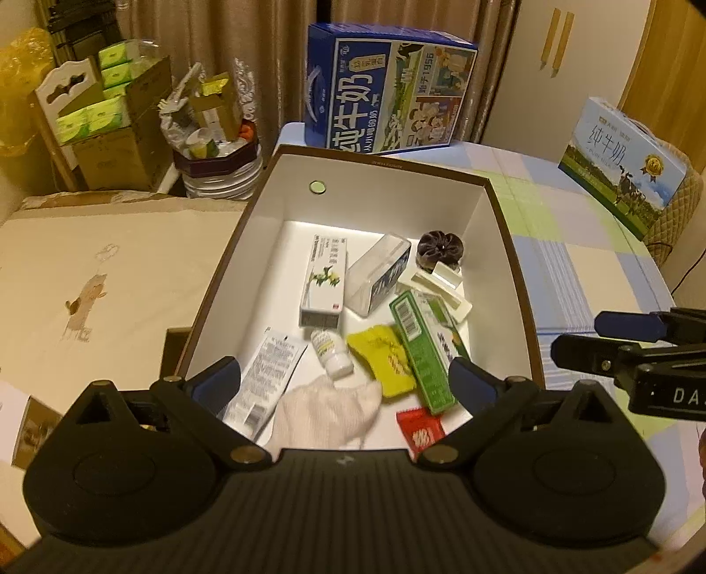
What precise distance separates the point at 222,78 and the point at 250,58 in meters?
0.49

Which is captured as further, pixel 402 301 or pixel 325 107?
pixel 325 107

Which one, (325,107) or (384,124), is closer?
(325,107)

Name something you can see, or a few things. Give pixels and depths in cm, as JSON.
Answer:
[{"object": "counter", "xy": [573, 264], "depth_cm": 43.1}]

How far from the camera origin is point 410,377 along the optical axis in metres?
0.28

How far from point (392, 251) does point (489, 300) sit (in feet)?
0.36

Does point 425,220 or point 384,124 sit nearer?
point 425,220

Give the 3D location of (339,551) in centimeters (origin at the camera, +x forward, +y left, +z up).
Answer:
(3.7, 0.1, -4.1)

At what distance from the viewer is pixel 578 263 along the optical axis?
432 mm

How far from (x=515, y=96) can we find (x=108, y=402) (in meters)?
1.45

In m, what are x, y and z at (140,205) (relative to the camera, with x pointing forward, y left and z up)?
(0.834, 0.611, 0.224)

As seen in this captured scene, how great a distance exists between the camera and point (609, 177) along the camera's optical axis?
1.683ft

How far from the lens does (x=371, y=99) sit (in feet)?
1.46

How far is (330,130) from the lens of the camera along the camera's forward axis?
46.2 centimetres

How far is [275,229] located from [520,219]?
0.38 metres

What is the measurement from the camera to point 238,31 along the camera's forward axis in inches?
42.60

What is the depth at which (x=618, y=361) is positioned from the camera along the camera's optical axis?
4.61 inches

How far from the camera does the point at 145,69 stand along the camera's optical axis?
80.6 cm
